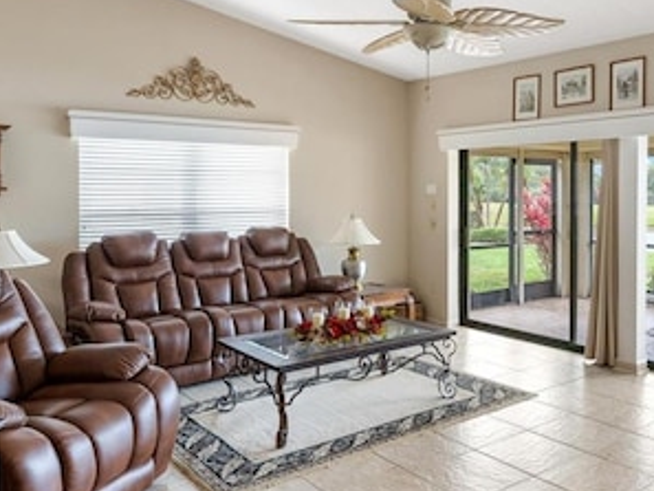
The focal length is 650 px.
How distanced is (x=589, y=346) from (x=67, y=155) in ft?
14.8

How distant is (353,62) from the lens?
6778 millimetres

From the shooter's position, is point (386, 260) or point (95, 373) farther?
point (386, 260)

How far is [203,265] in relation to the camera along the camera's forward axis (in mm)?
5742

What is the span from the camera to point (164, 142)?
589 cm

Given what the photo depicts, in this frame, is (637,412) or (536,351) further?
(536,351)

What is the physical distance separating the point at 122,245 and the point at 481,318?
11.6ft

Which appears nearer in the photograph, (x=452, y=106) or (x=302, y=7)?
(x=302, y=7)

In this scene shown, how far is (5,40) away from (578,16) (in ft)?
14.0

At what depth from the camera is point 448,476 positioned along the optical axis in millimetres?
3346

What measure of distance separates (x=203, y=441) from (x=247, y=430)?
0.26 metres

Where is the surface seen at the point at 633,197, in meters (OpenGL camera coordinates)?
(2.47, 0.38, -4.85)

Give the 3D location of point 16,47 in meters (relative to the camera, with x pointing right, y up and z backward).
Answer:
(-2.26, 1.51, -5.32)

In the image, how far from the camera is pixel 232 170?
6.28m

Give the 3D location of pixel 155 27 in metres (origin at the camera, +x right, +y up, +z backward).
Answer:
(-1.41, 1.87, -5.78)

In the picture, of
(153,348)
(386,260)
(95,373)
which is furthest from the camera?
(386,260)

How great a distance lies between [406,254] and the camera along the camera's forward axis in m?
7.32

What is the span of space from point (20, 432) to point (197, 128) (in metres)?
3.55

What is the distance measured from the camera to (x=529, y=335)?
6101 mm

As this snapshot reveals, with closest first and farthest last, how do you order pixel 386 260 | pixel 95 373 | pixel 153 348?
pixel 95 373
pixel 153 348
pixel 386 260

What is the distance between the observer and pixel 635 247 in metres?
4.86

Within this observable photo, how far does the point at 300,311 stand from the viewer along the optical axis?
17.9ft

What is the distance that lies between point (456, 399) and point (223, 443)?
1.55m
